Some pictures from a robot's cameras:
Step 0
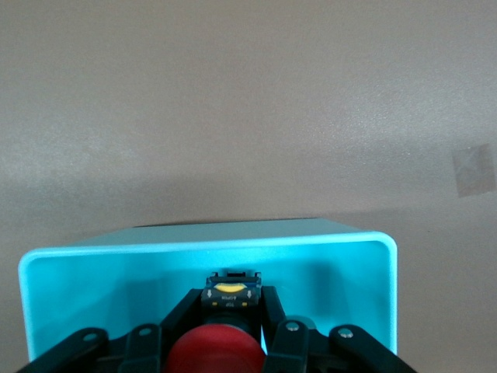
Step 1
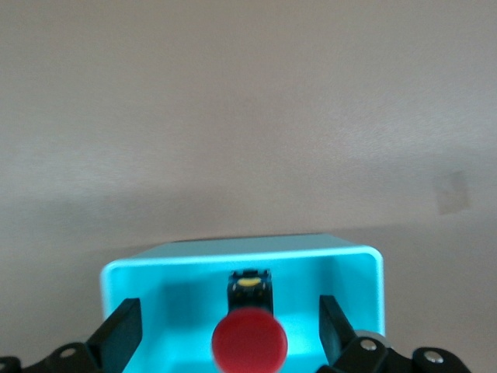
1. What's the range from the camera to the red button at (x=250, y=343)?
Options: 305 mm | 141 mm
141 mm
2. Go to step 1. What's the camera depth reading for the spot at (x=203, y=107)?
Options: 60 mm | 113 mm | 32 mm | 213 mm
213 mm
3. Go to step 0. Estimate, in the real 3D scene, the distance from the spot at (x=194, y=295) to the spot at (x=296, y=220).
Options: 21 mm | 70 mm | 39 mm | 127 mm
70 mm
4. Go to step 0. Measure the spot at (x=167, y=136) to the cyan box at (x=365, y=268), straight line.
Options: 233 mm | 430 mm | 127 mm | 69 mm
127 mm
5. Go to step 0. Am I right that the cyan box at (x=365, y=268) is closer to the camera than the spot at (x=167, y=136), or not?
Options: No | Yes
Yes
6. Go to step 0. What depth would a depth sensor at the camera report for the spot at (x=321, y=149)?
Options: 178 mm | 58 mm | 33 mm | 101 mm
178 mm
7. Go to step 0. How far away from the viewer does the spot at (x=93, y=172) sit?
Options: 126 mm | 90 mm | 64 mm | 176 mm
176 mm
